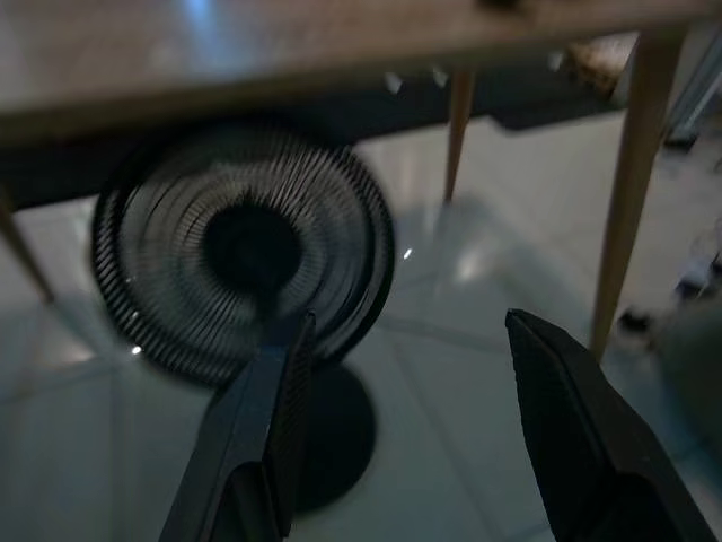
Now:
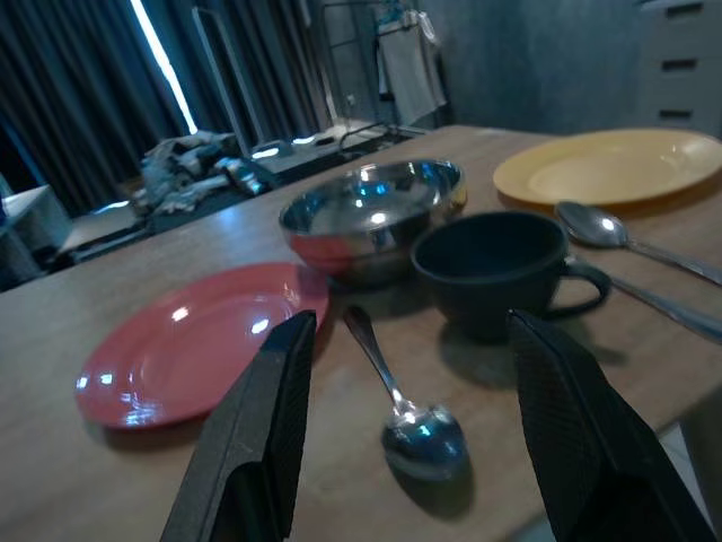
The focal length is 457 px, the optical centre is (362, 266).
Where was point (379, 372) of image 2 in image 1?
out of view
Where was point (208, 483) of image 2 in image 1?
on the gripper
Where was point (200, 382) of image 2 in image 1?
out of view
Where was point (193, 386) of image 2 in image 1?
out of view
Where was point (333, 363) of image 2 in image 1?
out of view
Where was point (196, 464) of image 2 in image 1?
on the gripper
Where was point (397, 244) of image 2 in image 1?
out of view
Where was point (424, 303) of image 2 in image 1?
out of view
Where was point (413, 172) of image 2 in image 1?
out of view
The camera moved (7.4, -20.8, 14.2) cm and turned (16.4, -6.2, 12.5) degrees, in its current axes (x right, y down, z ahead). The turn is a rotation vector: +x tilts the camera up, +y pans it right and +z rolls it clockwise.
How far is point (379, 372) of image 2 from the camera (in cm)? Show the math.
Match in image 1: out of view, so can't triangulate
Depth ≈ 30.6 cm
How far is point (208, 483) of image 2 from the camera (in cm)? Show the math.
Match in image 1: it moves with the camera, so can't triangulate
Depth ≈ 6.2 cm
